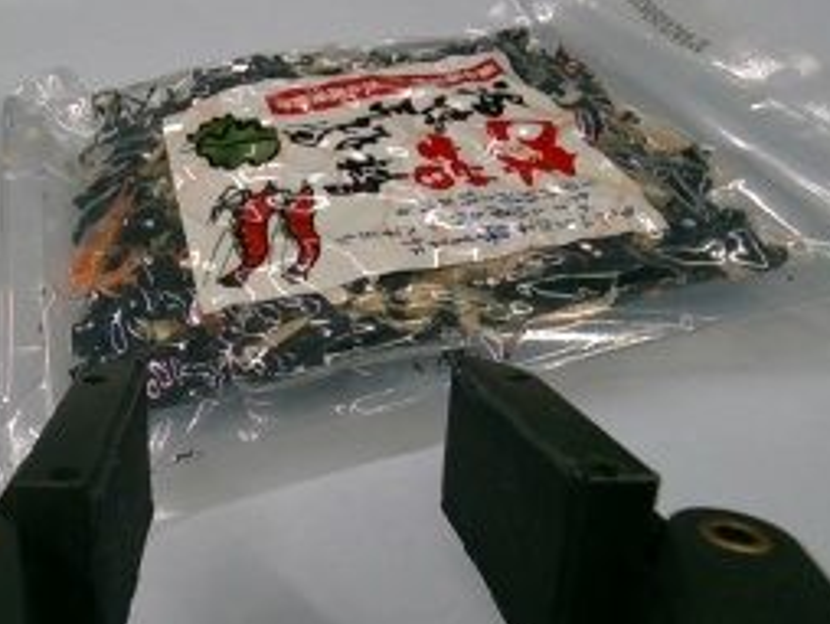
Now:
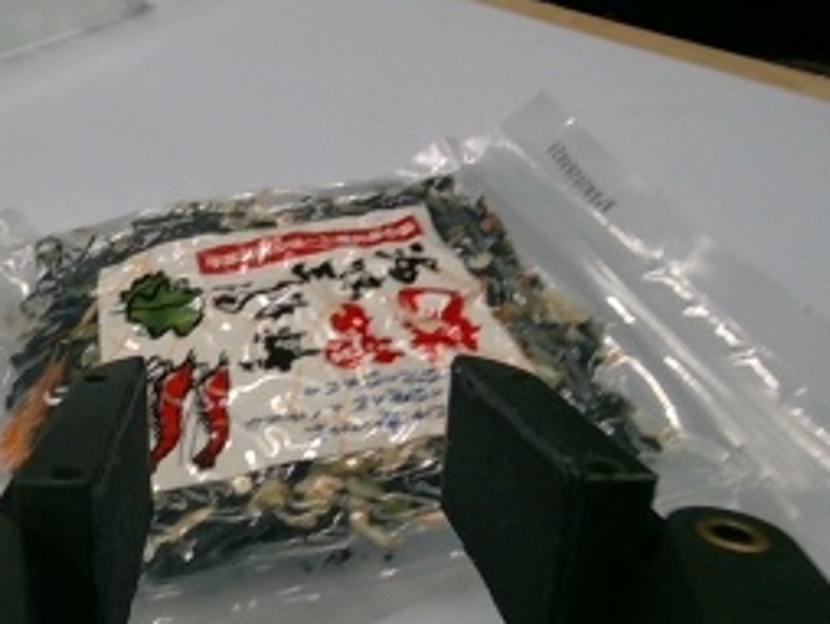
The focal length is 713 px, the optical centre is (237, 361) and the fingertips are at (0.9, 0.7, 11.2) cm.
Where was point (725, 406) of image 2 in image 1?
out of view
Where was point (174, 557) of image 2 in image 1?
[273, 362]
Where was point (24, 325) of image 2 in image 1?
[84, 173]
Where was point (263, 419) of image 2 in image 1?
[355, 236]
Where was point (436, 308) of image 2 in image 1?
[527, 138]
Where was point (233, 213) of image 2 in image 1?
[300, 63]
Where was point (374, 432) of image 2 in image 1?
[475, 245]
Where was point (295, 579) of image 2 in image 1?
[407, 379]
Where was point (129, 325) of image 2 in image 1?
[200, 160]
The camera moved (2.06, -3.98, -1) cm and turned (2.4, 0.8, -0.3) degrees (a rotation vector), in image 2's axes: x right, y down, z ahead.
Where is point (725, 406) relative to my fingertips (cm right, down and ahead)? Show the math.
Same point in image 1: out of view, so can't triangulate
Depth by eye ≈ 21.2 cm
Right of the camera ≈ 14.7 cm
Down from the camera ≈ 1.3 cm
Offset = (right, down, depth) − fingertips = (14.7, 1.3, 21.2) − (0.9, 0.7, 11.2) = (13.8, 0.6, 10.0) cm
Between the fingers? no
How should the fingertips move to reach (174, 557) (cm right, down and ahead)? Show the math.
Same point in image 1: (273, 362)
Lens distortion: small
Without the rotation = (273, 362) rotated by (-2.4, -0.8, 0.3) degrees = (263, 392)
Disparity in y = 392 − 557 = -165 px
Pixels from centre = 392 − 361 = 31 px
Depth = (focal length × move down − pixels from centre × move ahead) / disparity = (713 × (-3.98) − 31 × (-1)) / (-165) = (-2837.74 − (-31)) / (-165) = -2806.74 / (-165) = 17.0 cm
Right of the camera = (x − centre x) × depth / focal length = (174 − 237) × 17.0 / 713 = -1.5 cm
Down from the camera = (y − centre y) × depth / focal length = (557 − 361) × 17.0 / 713 = 4.7 cm
Offset = (right, down, depth) − fingertips = (-1.5, 4.7, 17.0) − (0.9, 0.7, 11.2) = (-2.4, 4.0, 5.8) cm
Between the fingers? no
